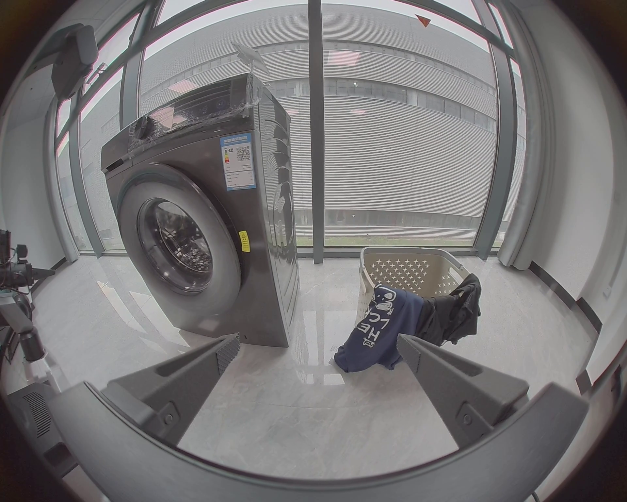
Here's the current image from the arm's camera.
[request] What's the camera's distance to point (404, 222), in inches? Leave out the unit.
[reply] 46.3
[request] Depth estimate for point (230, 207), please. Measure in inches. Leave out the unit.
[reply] 13.6
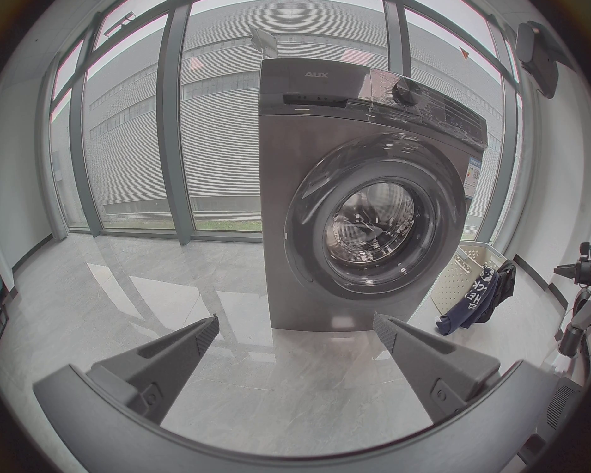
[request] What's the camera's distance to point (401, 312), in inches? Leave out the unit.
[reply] 21.7
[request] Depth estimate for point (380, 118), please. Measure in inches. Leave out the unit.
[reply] 10.1
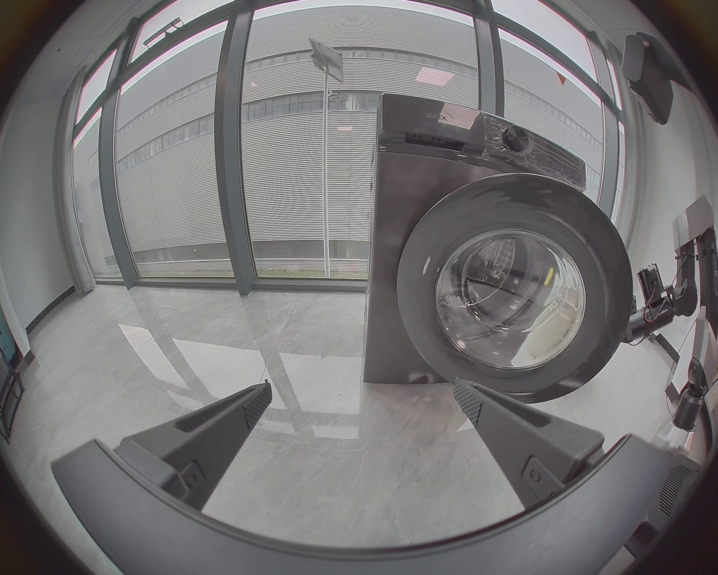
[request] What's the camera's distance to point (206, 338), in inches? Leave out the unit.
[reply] 32.3
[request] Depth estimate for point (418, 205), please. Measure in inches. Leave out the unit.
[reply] 14.8
